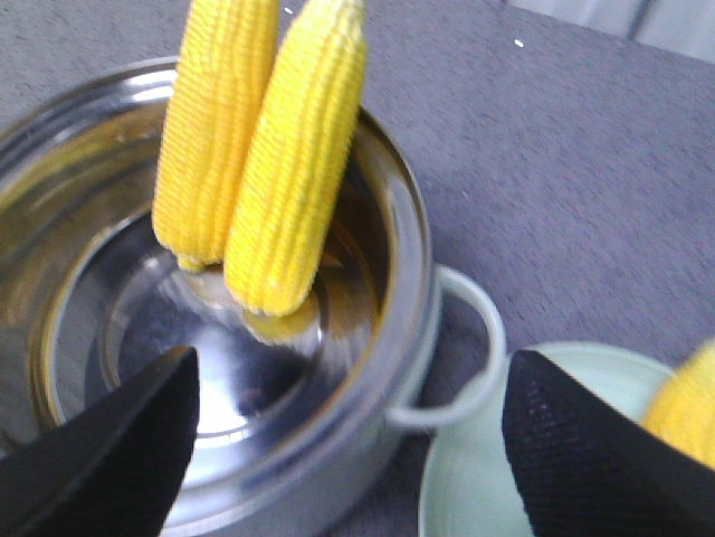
Give me the depth of the surface at (544, 478). (in cm) 10.1 centimetres
In terms of distance to the camera, which is greater: the surface at (515, 393) or the surface at (199, 79)? the surface at (199, 79)
Pick the farther one: the surface at (74, 391) or the surface at (426, 190). the surface at (426, 190)
